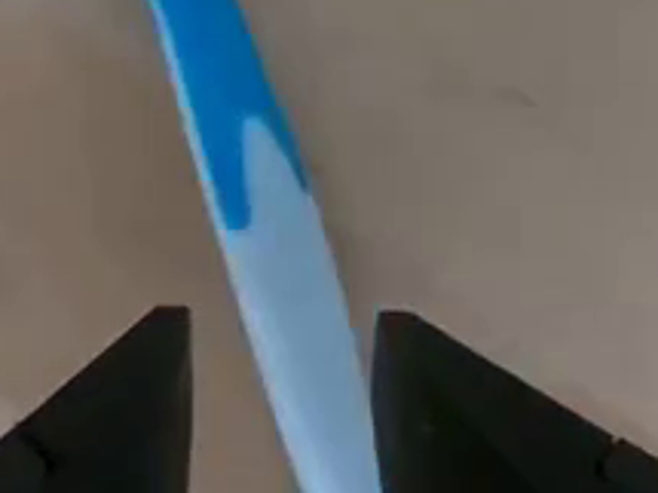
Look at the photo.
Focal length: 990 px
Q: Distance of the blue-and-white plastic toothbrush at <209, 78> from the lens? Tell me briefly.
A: Roughly 11.2cm.
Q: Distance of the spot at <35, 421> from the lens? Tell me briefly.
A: Roughly 7.5cm.
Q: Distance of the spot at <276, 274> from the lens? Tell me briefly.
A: Roughly 12.1cm.
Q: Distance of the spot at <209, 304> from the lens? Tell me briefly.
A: Roughly 12.9cm.
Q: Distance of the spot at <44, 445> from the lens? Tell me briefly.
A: Roughly 7.0cm.
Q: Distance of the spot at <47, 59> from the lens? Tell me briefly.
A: Roughly 11.6cm.
